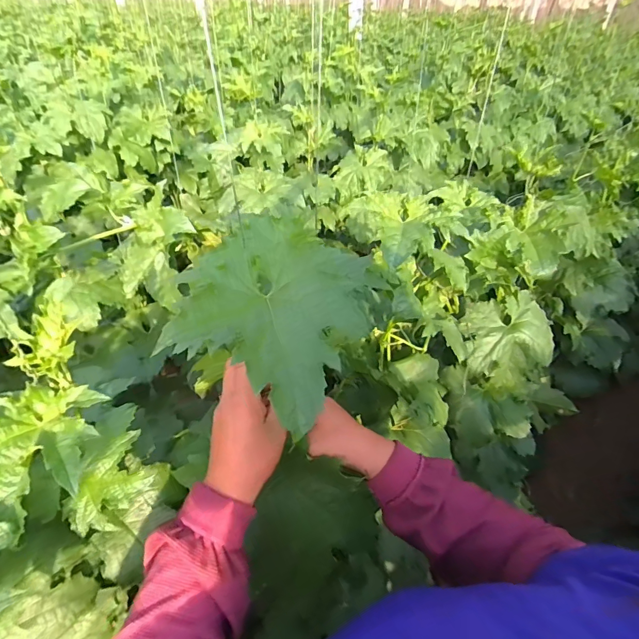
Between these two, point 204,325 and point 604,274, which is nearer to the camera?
point 204,325

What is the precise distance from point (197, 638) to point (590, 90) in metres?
2.33

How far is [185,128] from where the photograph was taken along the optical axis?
1.82 meters

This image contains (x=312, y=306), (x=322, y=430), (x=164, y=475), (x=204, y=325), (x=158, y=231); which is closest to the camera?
(x=204, y=325)

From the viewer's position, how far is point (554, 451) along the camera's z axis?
161.1cm

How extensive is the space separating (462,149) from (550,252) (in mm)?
886

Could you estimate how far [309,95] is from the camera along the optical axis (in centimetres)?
181.0

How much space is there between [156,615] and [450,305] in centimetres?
70.1

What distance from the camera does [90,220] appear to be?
1.58 m

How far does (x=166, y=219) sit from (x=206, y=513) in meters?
0.60

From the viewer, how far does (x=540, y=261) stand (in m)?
0.71

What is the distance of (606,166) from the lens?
0.98 metres

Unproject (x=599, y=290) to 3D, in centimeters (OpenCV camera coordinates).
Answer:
(84.3, -8.8, 120.7)

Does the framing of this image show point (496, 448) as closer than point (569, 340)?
Yes

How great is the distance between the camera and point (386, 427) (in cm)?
85.9

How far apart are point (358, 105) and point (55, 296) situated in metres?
2.06

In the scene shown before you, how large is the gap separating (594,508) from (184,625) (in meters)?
1.78

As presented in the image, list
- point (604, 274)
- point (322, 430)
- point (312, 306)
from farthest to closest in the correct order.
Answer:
point (604, 274) → point (322, 430) → point (312, 306)

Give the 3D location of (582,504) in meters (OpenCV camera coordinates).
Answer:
(1.035, 0.726, 1.579)

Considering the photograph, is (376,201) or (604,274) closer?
(376,201)

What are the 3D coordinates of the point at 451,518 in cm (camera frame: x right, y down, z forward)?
(13.0, 19.7, 39.5)

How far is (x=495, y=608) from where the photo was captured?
0.871ft

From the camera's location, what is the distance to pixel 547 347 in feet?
2.87
